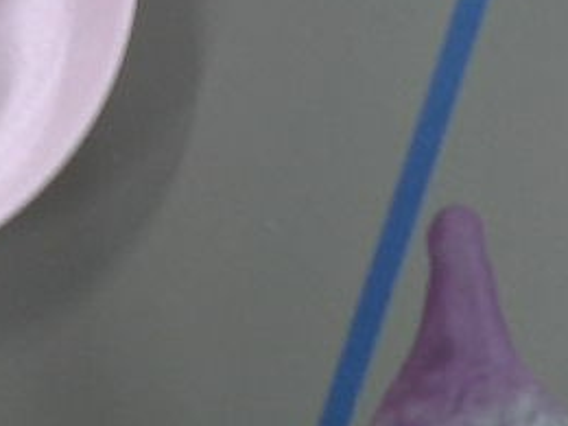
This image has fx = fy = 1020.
From where the picture was taken, the point at (479,154) is about 13.3 inches away.
The estimated depth of the point at (110,344) from the camera is 12.9 inches.
The estimated depth of the point at (154,234) from the camera is 12.9 inches.
The point at (560,167) lies at roughly 13.5 inches from the camera.
Measured point to point, the point at (188,368) and the point at (479,154) are 4.7 inches apart.
A string stretched from the point at (154,234) to the point at (560,167) would measure 5.4 inches.
